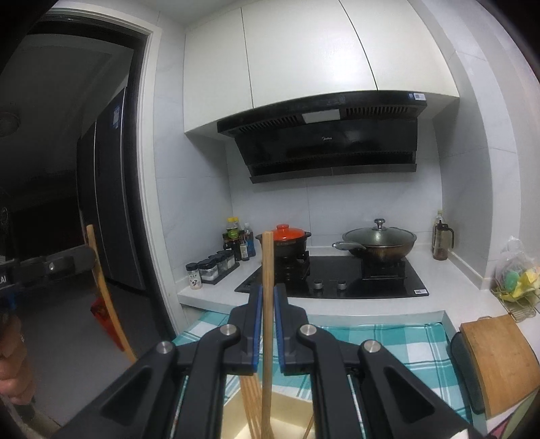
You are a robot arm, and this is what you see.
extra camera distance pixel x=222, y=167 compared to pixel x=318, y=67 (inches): 23.8
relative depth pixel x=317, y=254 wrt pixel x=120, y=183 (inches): 14.0
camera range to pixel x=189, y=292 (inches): 33.0
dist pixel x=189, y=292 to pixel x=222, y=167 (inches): 29.5
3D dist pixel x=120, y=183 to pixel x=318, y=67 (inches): 38.5
